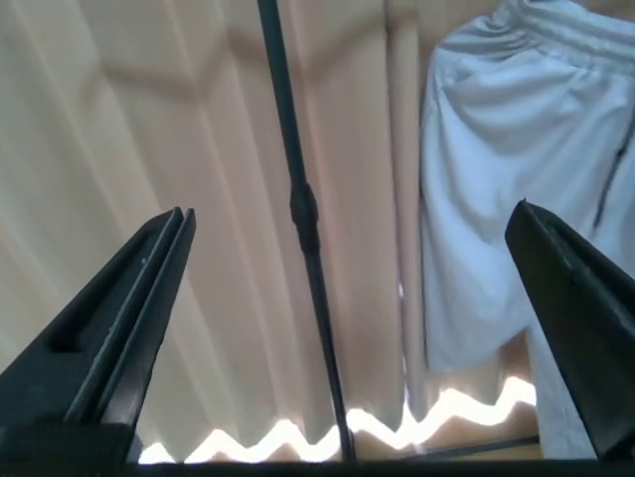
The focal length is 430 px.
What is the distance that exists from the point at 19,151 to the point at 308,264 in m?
0.488

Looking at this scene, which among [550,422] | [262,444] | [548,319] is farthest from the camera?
[262,444]

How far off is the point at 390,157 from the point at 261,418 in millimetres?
791

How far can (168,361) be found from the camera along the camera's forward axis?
1022mm

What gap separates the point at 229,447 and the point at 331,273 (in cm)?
63.7

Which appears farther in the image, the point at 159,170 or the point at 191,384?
the point at 191,384

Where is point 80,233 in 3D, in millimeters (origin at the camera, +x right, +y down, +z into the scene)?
(-427, -8, 778)

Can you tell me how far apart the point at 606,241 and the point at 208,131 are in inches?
23.20

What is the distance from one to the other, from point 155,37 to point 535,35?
0.495 m

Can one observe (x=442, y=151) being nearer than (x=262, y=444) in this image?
Yes

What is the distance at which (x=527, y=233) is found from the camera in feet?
0.509

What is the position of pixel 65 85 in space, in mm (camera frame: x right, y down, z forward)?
(-371, -225, 635)

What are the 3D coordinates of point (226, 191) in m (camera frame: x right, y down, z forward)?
(-0.162, -0.084, 0.777)

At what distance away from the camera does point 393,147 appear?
70.5 cm

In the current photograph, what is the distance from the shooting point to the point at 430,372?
3.565 feet

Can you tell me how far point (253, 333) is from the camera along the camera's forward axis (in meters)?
0.981

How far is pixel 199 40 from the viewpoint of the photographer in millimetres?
628

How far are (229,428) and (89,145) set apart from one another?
81.5 centimetres

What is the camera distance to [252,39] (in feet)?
1.989

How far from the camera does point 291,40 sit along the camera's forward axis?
65.0 centimetres

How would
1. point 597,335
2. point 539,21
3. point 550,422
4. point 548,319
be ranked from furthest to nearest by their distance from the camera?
1. point 550,422
2. point 539,21
3. point 548,319
4. point 597,335

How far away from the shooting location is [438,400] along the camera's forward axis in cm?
119.9

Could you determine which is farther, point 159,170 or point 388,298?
point 388,298
